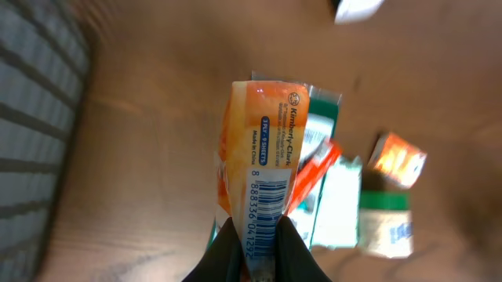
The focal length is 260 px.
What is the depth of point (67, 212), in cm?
30.9
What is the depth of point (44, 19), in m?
0.205
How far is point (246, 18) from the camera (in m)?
0.404
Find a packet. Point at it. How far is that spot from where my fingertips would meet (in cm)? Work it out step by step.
Where the fingertips would meet: pixel (249, 231), depth ≈ 9.5 cm
Packet: pixel (267, 106), depth ≈ 7.1 cm
Ahead = object depth − fingertip depth = 7.1 − 9.5 = -2.4 cm
Right of the fingertips ≈ 0.5 cm
Down from the fingertips ≈ -4.3 cm
Total distance = √(ahead² + right² + down²) = √((-2.4)² + 0.5² + (-4.3)²) = 4.9 cm
